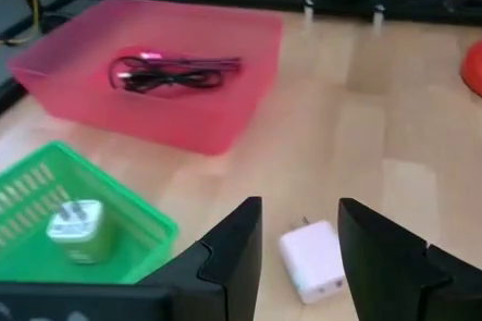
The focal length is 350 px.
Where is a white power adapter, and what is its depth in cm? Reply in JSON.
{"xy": [310, 247], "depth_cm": 24.5}
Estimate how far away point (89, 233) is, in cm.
24.3
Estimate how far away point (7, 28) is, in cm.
240.8
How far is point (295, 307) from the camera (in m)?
0.240
